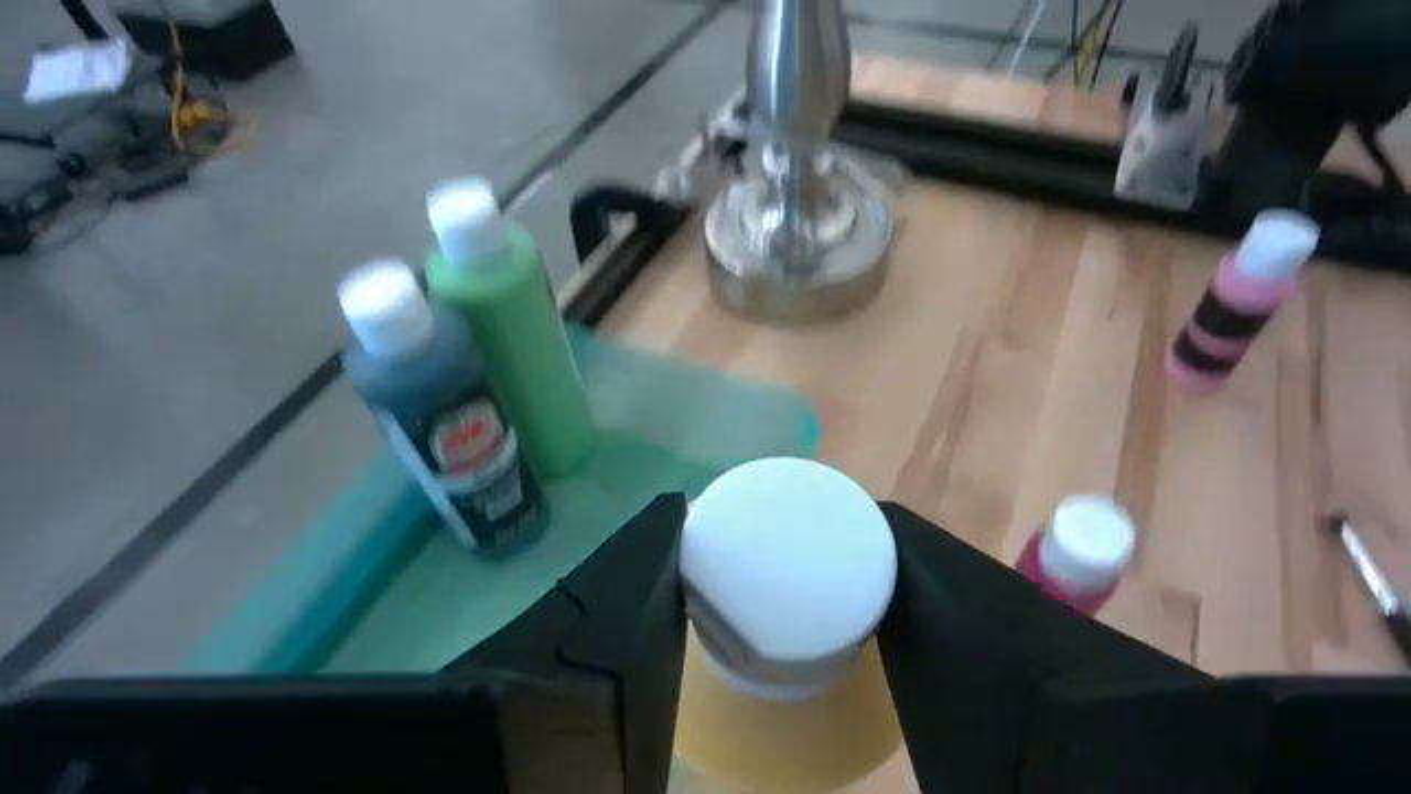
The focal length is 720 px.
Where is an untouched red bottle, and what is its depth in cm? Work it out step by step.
Pixel: (1074, 559)
Edges: (1051, 525), (1119, 577)
Size in the image = √((1119 − 1051)² + (577 − 525)²) = 86 px
Physical size ≈ 2.8 cm
Depth = focal length × physical size ÷ size in the image = 720 × 2.8 ÷ 86 = 23.4 cm
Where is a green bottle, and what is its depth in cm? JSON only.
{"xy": [488, 276], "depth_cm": 29.3}
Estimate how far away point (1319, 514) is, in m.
0.348
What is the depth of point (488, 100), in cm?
252.6
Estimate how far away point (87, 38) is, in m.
2.666
